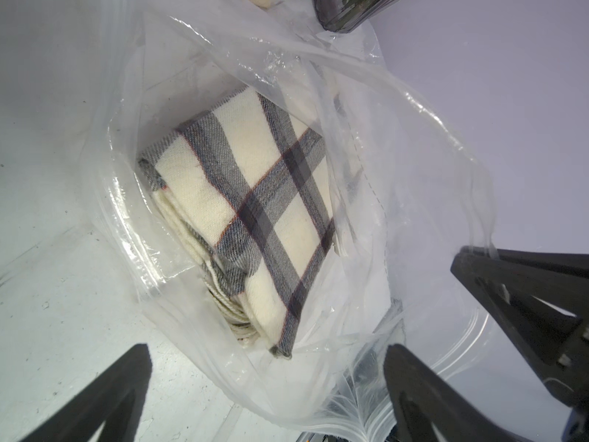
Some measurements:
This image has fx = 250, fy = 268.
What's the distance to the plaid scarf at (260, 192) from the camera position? 275 mm
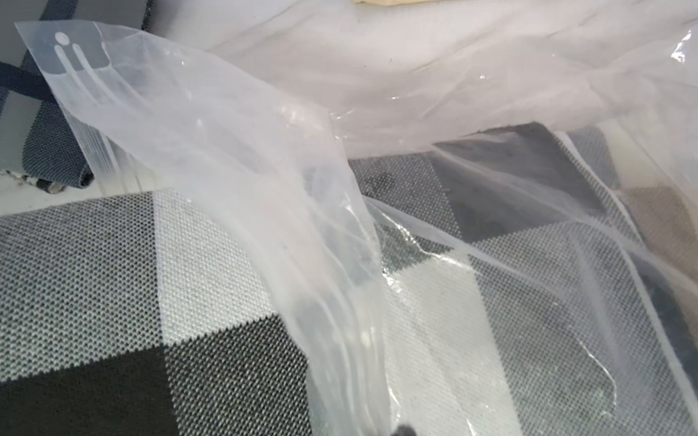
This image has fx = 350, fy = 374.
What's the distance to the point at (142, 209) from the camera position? 167 mm
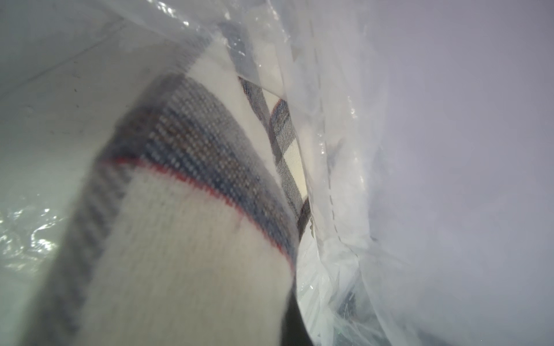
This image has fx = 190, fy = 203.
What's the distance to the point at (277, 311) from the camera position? 68 mm
